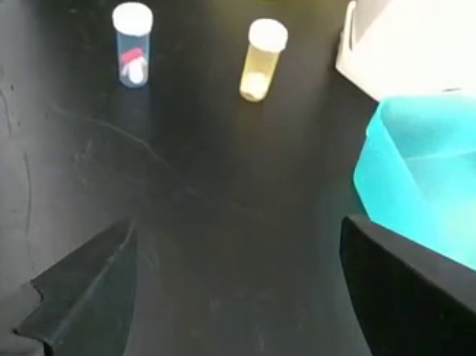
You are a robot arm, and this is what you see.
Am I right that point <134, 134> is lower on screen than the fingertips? no
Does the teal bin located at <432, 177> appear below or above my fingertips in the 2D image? above
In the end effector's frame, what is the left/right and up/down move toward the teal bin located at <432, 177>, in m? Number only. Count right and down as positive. (0.156, 0.076)
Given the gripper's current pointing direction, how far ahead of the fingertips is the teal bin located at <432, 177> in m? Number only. 0.224
